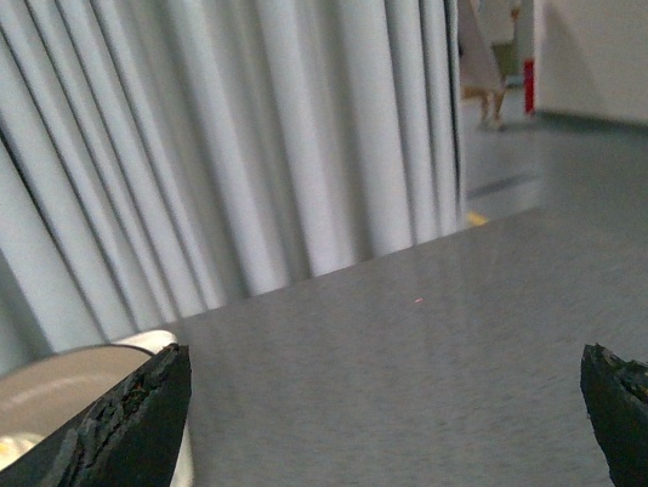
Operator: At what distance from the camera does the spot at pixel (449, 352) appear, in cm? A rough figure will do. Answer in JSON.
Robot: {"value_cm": 46}
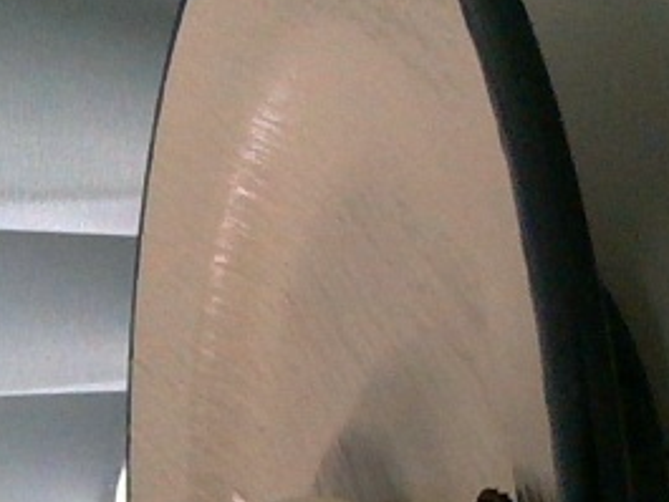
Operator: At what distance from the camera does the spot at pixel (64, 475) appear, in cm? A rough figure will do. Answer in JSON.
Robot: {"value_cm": 57}
